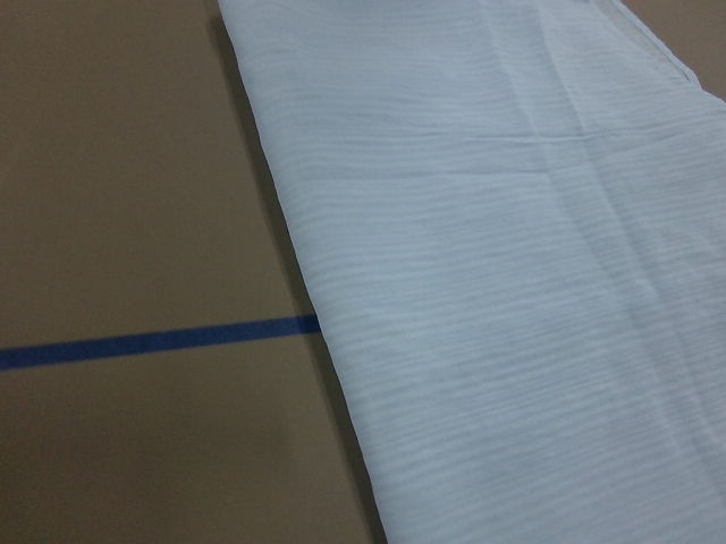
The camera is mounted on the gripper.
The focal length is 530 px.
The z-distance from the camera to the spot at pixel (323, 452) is 25 centimeters.
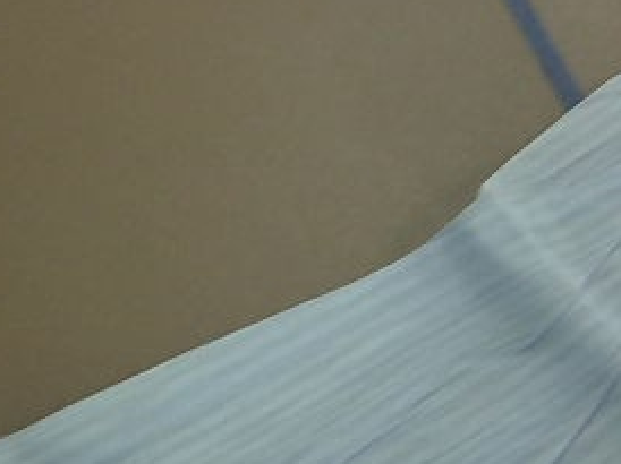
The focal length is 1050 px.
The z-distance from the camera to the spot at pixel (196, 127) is 33 centimeters.
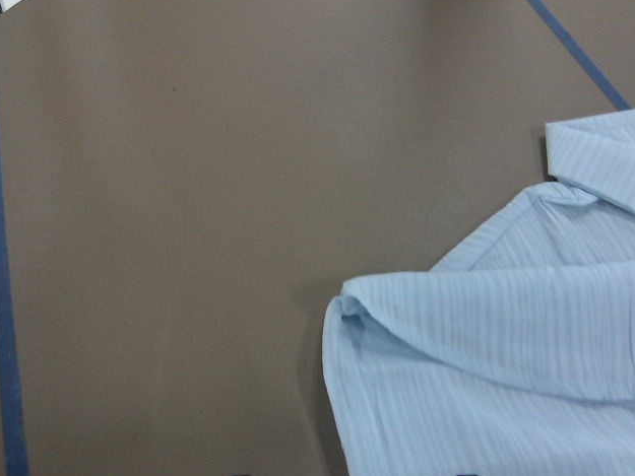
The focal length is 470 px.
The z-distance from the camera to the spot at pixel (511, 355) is 23 centimeters.
